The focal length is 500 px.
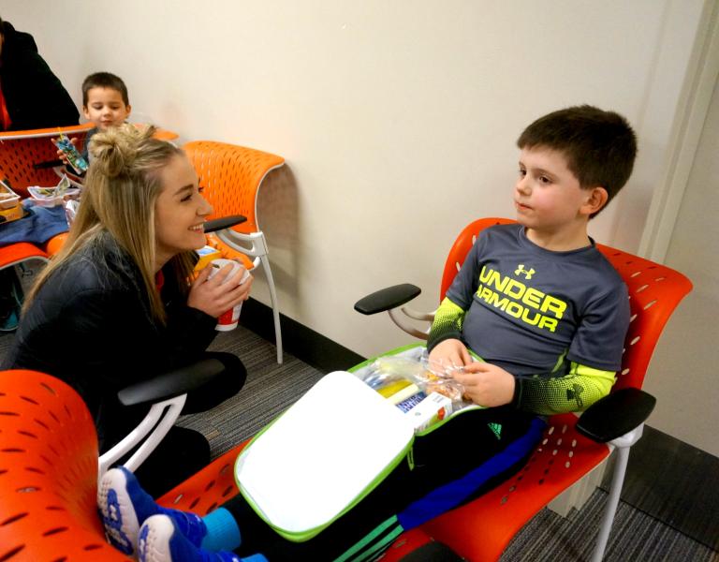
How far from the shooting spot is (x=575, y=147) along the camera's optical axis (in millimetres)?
1020

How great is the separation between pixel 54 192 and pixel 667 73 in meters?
2.35

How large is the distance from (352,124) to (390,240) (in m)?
0.42

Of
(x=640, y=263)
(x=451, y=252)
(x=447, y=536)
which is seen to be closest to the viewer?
(x=447, y=536)

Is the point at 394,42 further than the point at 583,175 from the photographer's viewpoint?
Yes

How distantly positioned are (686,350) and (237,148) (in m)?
1.73

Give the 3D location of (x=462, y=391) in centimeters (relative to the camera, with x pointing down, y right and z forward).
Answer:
(24, 22, 106)

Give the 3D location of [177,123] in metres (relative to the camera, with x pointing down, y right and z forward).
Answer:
(-0.78, -0.90, 2.45)

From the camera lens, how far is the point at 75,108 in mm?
2703

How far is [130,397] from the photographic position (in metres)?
0.95

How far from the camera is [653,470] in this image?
4.87 ft

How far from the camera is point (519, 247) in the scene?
118cm

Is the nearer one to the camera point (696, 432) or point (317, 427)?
point (317, 427)

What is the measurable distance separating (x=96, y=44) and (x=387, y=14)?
205 cm

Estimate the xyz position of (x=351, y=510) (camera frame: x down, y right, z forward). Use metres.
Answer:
(0.41, -0.01, 0.89)

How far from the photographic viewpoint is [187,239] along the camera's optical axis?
1.25 metres

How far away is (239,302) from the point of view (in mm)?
1322

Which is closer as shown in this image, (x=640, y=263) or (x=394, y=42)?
(x=640, y=263)

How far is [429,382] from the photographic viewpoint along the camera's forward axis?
3.56ft

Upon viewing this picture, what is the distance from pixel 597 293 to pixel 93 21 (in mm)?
2932

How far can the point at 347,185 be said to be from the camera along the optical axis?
181 centimetres

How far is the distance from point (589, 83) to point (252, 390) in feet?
5.49

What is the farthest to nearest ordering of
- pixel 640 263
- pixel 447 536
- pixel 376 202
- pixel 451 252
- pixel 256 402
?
pixel 256 402, pixel 376 202, pixel 451 252, pixel 640 263, pixel 447 536
